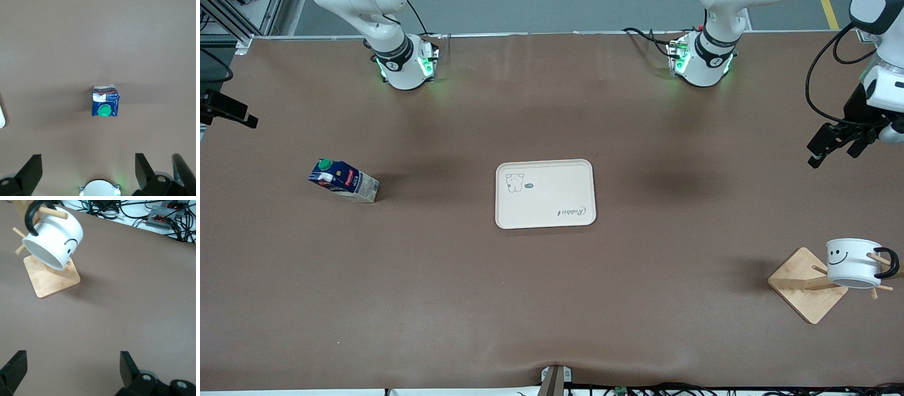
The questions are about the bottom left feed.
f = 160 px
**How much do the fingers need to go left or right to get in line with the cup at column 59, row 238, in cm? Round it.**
Approximately 3 cm to the left.

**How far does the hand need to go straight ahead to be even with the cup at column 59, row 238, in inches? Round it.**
The cup at column 59, row 238: 5 in.

